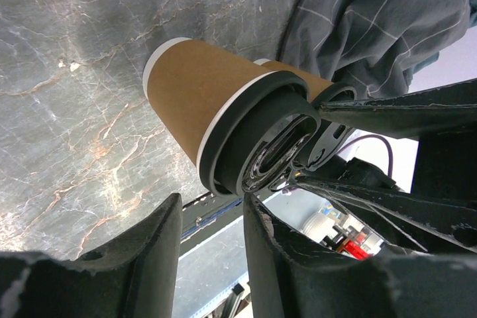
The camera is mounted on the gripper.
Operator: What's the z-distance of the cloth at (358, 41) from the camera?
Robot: It's 324 mm away.
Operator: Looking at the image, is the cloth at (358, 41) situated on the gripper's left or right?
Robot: Hmm, right.
